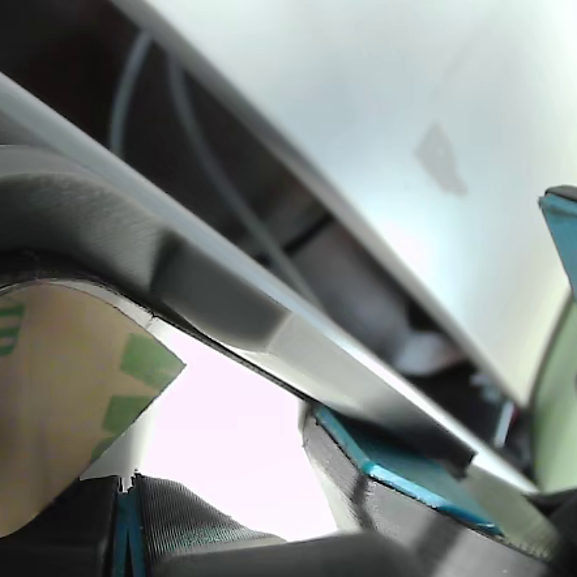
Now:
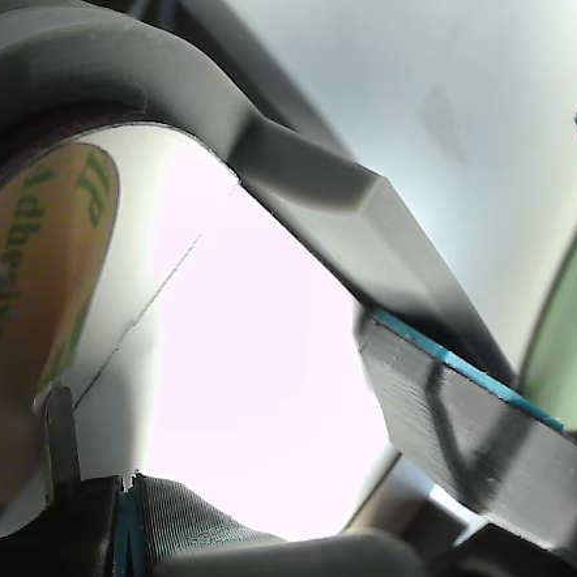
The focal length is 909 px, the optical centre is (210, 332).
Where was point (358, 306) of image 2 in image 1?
[301, 401]
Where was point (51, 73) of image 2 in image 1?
out of view
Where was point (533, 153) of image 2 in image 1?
[538, 184]
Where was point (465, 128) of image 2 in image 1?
[464, 165]
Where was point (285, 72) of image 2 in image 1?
[269, 124]
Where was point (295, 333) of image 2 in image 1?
[233, 436]
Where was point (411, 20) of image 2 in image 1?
[403, 62]
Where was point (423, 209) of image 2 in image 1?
[421, 247]
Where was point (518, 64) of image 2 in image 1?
[520, 97]
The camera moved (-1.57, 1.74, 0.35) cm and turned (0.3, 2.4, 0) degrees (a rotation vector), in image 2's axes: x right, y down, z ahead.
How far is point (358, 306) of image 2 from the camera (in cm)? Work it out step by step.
Match in image 1: (301, 401)
Lens distortion: small
With the camera's turn undone = (301, 401) rotated by (-0.3, -2.4, 0) degrees = (263, 406)
Shift in y = 406 - 306 = 100 px
Pixels from centre = 406 - 332 = 74 px
Depth = (focal length * move down - pixels from centre * move ahead) / shift = (909 * 1.74 - 74 * 0.35) / 100 = (1581.66 - 25.9) / 100 = 1555.76 / 100 = 15.6 cm
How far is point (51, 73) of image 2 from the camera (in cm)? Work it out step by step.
Match in image 1: out of view, so can't triangulate
Estimated depth ~ 9.3 cm
